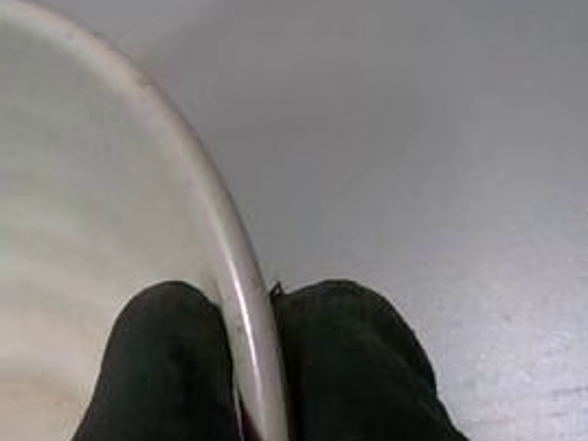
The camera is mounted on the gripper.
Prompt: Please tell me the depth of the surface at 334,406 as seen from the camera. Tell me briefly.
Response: Somewhere near 70 mm.

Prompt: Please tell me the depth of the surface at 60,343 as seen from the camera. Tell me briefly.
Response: Somewhere near 143 mm.

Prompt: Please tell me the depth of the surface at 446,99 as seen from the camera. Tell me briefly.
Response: Somewhere near 183 mm.

